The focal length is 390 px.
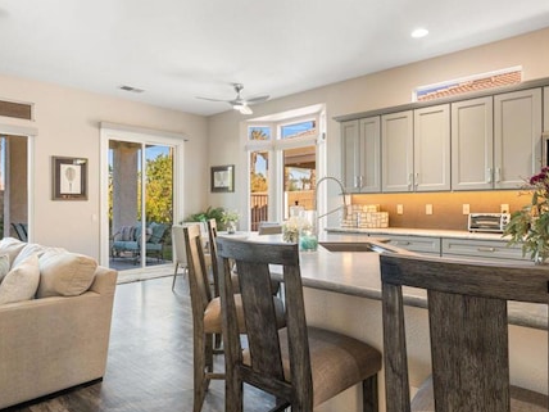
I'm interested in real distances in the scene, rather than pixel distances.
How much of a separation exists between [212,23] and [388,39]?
1.90 metres

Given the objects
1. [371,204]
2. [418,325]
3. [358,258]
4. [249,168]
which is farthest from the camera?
[249,168]

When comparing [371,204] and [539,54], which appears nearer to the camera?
[539,54]

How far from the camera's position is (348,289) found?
57.2 inches

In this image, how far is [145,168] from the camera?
7072 mm

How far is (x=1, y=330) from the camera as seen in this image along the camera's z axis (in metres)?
2.27

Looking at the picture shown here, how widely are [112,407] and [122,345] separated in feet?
3.59

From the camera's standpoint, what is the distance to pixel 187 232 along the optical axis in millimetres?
2249

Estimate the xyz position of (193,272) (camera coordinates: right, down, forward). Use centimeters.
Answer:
(-47, 39, 225)

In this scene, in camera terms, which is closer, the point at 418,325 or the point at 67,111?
the point at 418,325

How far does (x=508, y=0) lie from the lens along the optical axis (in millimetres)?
3505

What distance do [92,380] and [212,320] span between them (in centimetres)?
122

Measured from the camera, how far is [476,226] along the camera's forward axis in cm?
427

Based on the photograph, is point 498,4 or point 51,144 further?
point 51,144

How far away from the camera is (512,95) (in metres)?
4.01

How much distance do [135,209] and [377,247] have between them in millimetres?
5379

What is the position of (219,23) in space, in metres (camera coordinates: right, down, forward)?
(-0.55, -1.82, 3.93)

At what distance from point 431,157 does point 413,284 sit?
13.1 feet

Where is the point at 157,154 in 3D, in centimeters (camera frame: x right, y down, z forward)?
(-221, -96, 730)

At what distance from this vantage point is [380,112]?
196 inches

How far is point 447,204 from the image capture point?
4.77 meters

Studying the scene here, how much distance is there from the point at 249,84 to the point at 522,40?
3.44 m

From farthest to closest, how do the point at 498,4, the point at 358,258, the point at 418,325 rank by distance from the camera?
1. the point at 498,4
2. the point at 358,258
3. the point at 418,325
